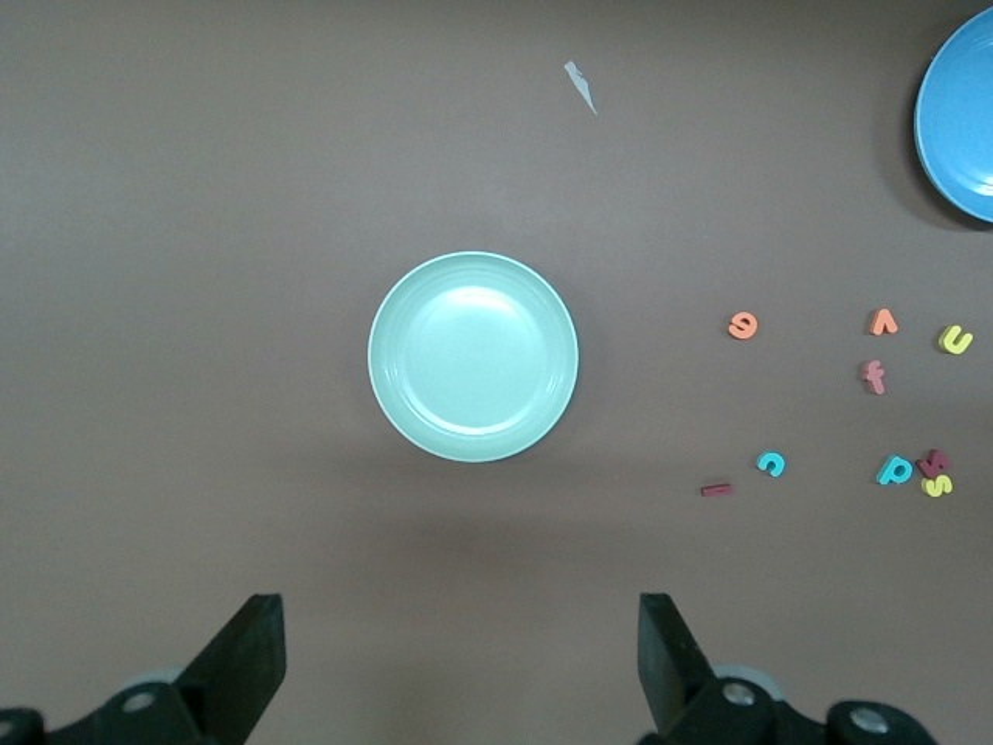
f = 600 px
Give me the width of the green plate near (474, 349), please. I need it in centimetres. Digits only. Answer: 19.7
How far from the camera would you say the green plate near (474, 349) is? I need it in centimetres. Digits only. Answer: 58.0
